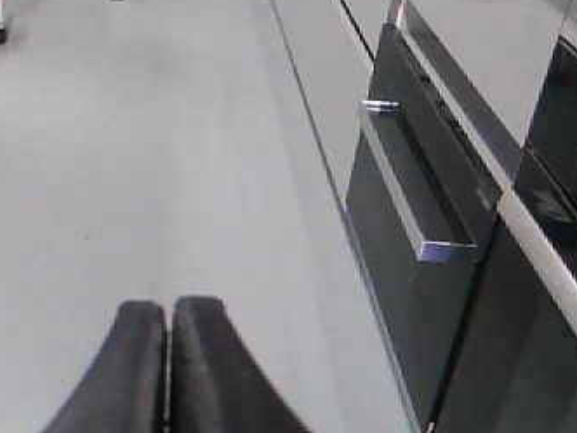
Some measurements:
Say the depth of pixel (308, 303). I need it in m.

1.65

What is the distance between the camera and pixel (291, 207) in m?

1.93

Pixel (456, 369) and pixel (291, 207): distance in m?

0.82

